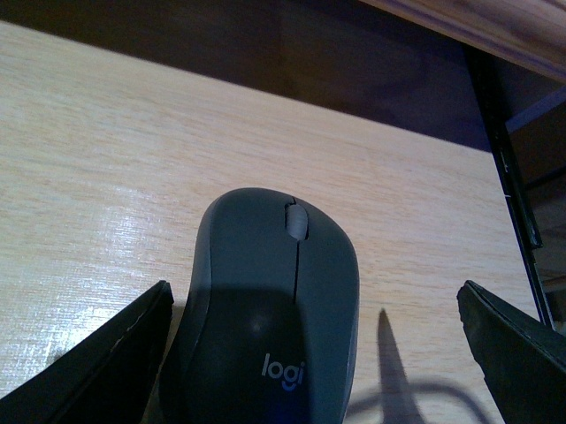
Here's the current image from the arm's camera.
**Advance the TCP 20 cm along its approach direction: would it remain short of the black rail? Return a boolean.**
false

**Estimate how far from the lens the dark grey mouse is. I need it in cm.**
9.2 cm

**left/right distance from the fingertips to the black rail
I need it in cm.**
right 13.1 cm

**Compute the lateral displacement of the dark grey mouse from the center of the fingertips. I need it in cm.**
left 1.2 cm

